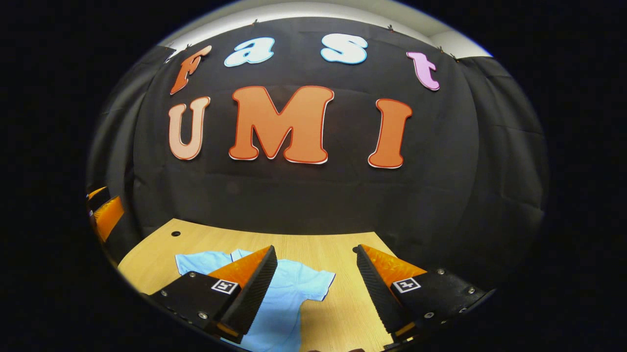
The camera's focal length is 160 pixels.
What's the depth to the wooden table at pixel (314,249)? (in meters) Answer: The camera is 0.549 meters from the wooden table at pixel (314,249).
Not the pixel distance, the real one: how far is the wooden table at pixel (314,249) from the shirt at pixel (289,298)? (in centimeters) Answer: The distance is about 26.6 centimeters.
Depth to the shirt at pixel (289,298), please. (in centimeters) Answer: Depth: 29.7 centimeters.
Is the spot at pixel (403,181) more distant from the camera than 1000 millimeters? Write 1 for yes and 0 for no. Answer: 0
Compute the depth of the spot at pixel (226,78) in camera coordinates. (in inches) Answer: Looks like 16.5 inches.
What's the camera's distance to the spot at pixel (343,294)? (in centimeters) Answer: It's about 31.7 centimeters away.
